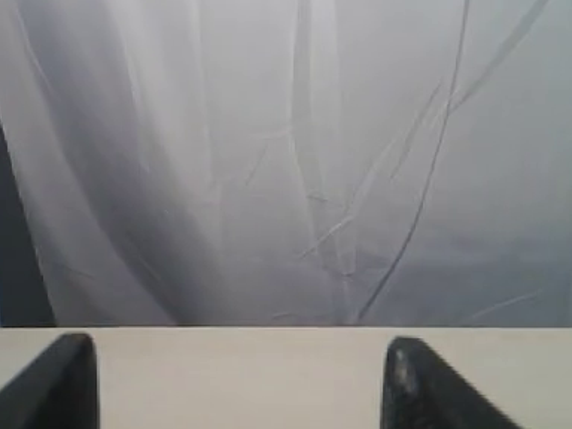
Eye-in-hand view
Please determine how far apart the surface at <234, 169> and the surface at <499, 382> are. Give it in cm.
Roughly 34.9 cm
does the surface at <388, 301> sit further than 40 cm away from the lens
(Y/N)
Y
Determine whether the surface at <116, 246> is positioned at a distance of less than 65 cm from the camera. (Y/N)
N
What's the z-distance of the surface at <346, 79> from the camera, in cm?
Roughly 77.8 cm
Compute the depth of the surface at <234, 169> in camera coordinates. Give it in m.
Roughly 0.803 m
